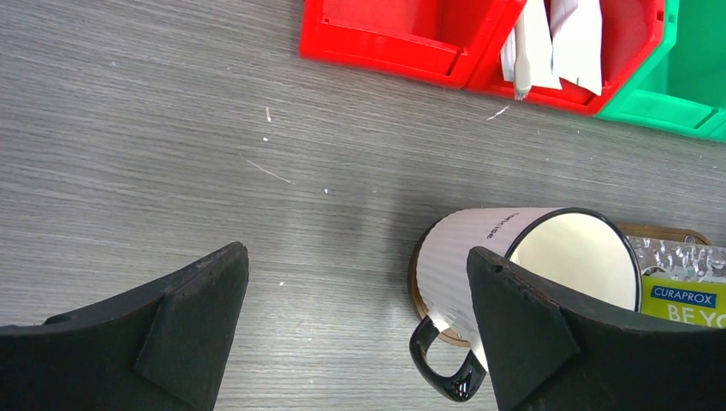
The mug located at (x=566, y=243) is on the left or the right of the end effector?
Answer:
right
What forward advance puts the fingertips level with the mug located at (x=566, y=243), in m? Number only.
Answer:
0.037
